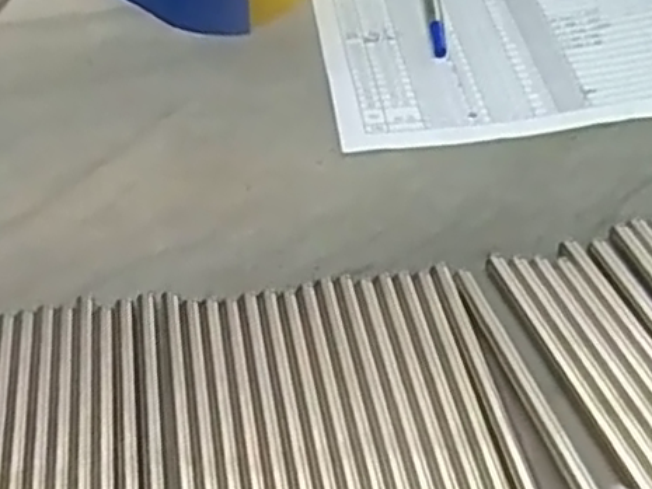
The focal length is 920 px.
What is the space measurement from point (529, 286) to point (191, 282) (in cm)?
13.8

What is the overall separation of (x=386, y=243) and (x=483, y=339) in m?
0.07

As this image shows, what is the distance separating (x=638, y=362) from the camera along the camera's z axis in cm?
35.0

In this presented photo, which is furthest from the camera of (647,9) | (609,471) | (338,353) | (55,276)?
(647,9)

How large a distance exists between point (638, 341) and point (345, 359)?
11.0 centimetres

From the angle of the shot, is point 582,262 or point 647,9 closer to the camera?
point 582,262

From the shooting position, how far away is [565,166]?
1.405 feet

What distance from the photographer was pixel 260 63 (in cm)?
50.2

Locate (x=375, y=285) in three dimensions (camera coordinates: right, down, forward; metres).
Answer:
(0.020, 0.017, 0.381)

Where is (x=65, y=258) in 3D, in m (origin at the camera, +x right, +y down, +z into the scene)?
(-0.115, 0.006, 0.401)

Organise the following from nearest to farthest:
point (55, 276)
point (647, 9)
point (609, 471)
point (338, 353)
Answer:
point (609, 471)
point (338, 353)
point (55, 276)
point (647, 9)

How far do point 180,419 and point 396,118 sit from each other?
0.646 feet

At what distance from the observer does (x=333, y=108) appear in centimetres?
46.8

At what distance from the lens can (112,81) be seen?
49.9cm

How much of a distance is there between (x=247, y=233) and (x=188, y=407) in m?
0.09

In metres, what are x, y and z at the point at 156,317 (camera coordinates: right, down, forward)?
(-0.069, 0.030, 0.376)

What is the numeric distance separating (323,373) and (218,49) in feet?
0.77

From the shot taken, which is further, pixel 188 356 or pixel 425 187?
pixel 425 187

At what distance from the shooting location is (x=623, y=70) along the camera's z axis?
0.48 m

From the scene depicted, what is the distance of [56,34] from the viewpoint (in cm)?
54.2

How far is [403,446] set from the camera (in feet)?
1.08

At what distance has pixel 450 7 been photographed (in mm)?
530
